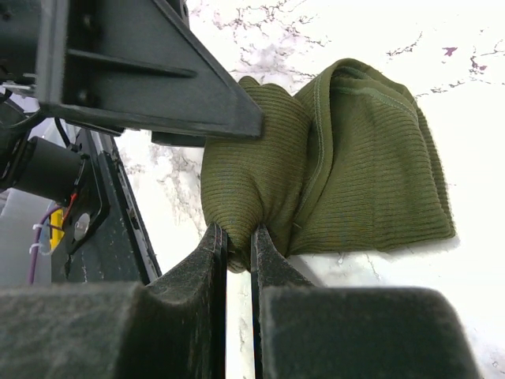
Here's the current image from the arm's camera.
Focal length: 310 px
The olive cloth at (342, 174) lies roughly 5.5 centimeters from the fingertips.
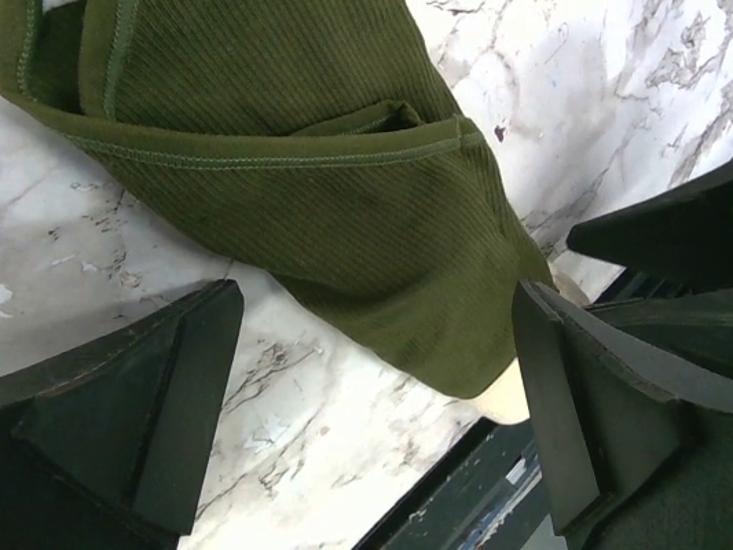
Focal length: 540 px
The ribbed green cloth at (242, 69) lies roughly 6.7 centimeters from the fingertips.
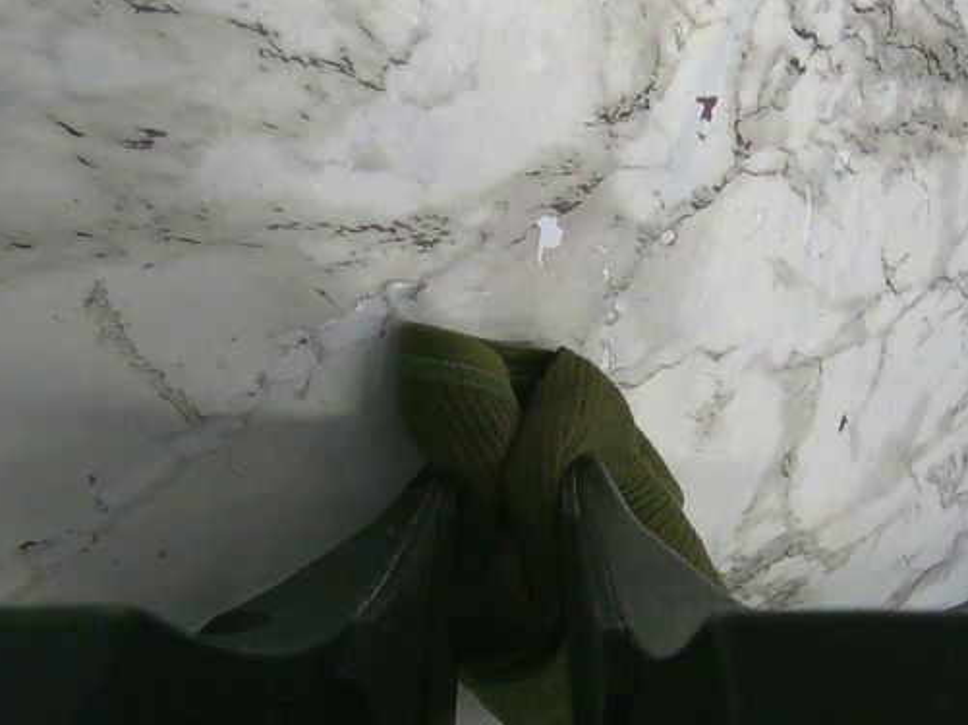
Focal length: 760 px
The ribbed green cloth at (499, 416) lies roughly 2.2 centimeters from the fingertips.
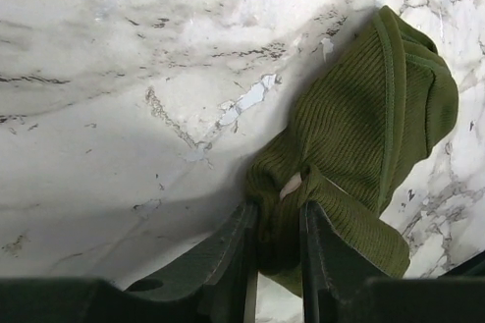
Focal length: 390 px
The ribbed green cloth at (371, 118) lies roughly 5.2 centimeters from the fingertips.
